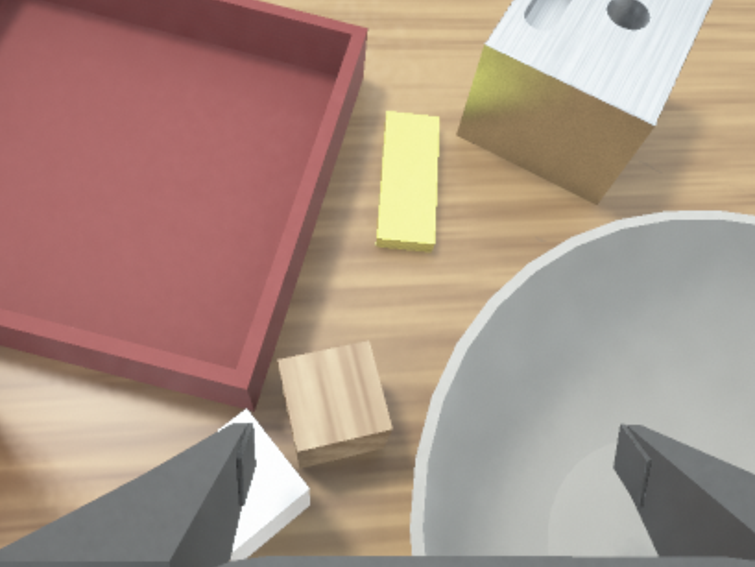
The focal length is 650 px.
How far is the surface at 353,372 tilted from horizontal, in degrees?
0°
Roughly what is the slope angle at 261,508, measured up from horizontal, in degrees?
1°
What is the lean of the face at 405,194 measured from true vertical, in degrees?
90°
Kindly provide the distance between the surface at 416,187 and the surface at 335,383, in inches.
3.8 inches
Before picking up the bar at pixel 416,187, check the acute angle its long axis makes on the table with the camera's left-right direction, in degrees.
86°
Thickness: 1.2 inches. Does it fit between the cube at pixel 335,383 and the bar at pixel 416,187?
yes
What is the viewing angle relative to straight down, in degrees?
26°
